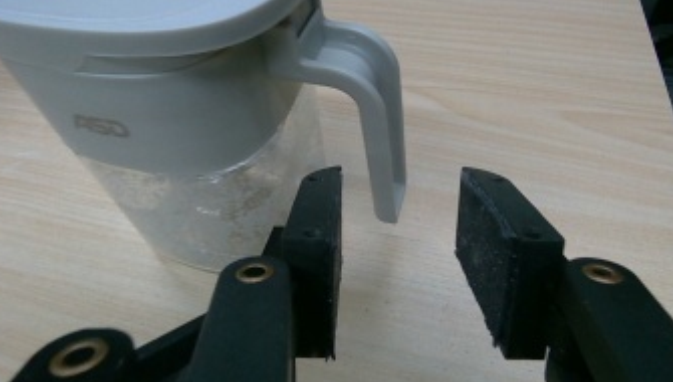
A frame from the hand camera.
- the grey handle near [380, 125] camera distance (millimetres): 129
- camera range to the surface at [378, 234] (millimetres): 190
- proximity winner the surface at [507, 135] vs the surface at [187, 67]: surface at [187, 67]
- the surface at [185, 141] depth (from camera) (millimetres): 121
